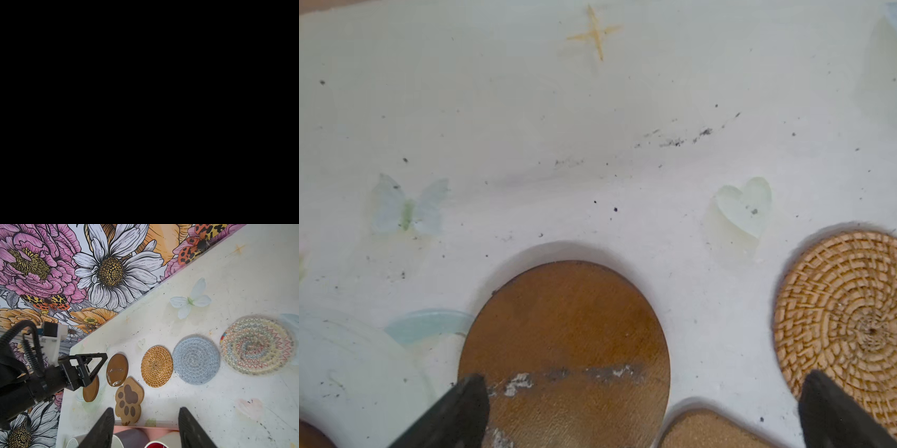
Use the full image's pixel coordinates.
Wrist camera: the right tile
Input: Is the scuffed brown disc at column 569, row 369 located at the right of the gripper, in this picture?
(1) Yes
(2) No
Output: 2
